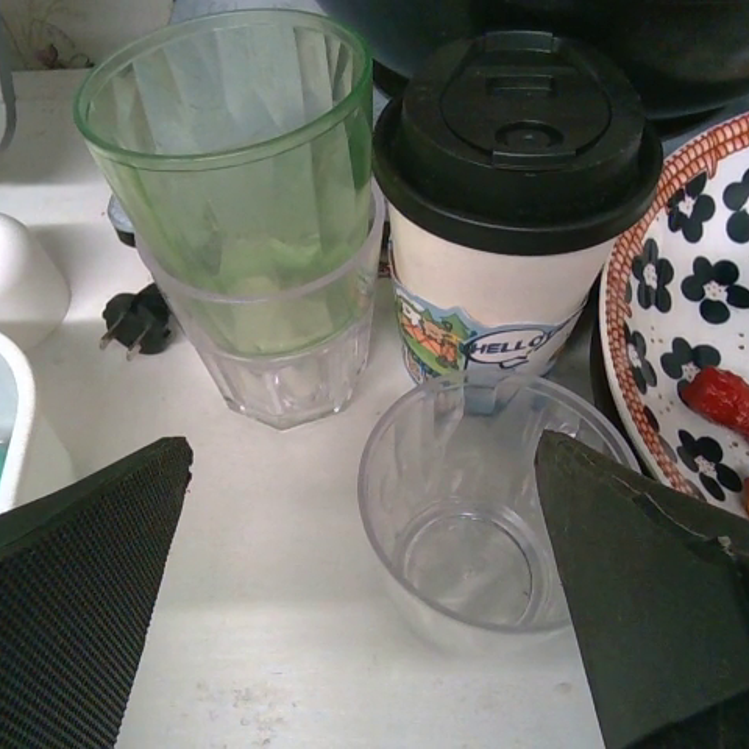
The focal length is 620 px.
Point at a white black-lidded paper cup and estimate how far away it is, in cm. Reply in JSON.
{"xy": [518, 152], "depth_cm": 15.9}
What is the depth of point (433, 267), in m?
0.193
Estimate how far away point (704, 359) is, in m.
0.227
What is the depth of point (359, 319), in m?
0.219
